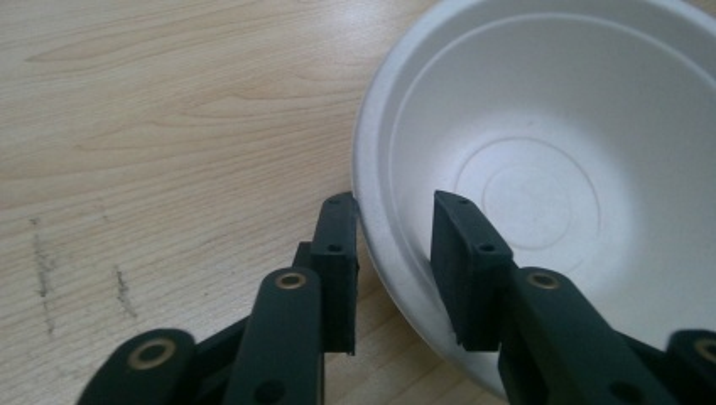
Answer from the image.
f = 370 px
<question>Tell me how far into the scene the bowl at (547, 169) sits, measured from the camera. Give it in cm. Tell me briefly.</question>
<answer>Maybe 15.2 centimetres.</answer>
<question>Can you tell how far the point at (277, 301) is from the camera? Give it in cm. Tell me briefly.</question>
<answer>About 6.4 centimetres.</answer>
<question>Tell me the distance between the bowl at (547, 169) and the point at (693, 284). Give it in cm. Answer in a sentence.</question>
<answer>My estimate is 6.1 centimetres.</answer>
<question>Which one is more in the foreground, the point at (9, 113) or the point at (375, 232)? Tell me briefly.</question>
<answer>The point at (375, 232), I think.</answer>
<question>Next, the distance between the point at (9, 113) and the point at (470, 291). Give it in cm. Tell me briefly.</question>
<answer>Around 18.8 centimetres, point to point.</answer>
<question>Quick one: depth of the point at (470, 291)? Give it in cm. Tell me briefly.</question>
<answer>Looks like 7.4 centimetres.</answer>
